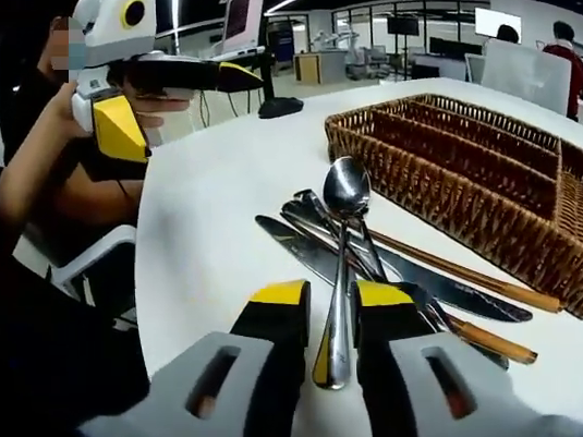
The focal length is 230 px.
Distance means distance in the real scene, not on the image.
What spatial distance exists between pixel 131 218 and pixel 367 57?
5097 mm

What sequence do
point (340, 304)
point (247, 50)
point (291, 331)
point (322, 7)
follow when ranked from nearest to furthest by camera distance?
point (291, 331) < point (340, 304) < point (247, 50) < point (322, 7)

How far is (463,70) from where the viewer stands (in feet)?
7.869

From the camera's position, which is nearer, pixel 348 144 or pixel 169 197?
pixel 348 144

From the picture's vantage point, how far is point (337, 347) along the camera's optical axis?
11.1 cm

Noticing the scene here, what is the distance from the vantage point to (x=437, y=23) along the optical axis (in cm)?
276.9

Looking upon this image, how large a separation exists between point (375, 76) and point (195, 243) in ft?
16.237

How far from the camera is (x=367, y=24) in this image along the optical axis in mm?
3771

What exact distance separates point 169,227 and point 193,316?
0.115 metres

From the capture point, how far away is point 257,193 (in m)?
0.242

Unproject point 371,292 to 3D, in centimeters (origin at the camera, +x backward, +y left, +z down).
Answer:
(-9.5, -3.4, 3.4)

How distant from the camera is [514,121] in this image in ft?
0.632

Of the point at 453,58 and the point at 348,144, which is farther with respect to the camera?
the point at 453,58

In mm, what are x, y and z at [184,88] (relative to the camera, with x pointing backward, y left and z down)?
(-182, 109, -120)

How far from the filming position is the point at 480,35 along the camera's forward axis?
4.145 feet

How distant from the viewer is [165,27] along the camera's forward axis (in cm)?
361.1

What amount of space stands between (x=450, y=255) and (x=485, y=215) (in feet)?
0.130

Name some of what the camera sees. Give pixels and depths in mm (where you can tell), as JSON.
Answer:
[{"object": "fork", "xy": [318, 213], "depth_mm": 199}, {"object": "spoon", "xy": [342, 234], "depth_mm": 172}, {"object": "white table", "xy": [220, 202], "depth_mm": 241}, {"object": "basket", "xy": [487, 185]}]
